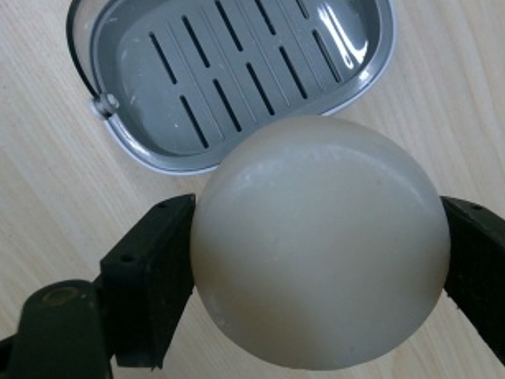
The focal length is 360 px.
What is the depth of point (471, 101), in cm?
21.3
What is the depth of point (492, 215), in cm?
8.5
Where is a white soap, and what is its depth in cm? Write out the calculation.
Position in the image: (319, 247)
Edges: (191, 243), (448, 243)
Span in pixels = 448 - 191 = 257 px
Actual span ≈ 5.8 cm
Depth = focal length × actual span / span in pixels = 360 × 5.8 / 257 = 8.1 cm
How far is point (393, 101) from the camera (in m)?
0.21
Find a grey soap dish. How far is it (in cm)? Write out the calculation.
Position in the image: (201, 68)
Edges: (88, 86), (369, 86)
Span in pixels = 369 - 88 = 281 px
Actual span ≈ 14.7 cm
Depth = focal length × actual span / span in pixels = 360 × 14.7 / 281 = 18.8 cm
